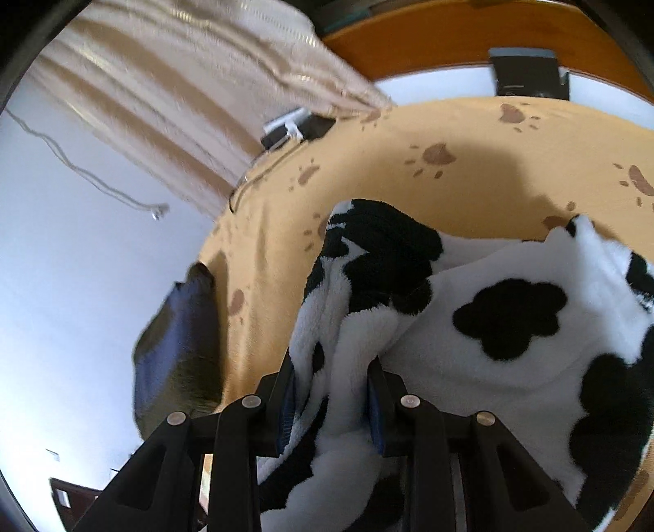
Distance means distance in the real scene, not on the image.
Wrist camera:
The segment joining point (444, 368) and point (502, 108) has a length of 31.8 cm.
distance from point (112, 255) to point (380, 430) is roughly 130.2 cm
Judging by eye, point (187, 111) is 47.8 cm from the camera.
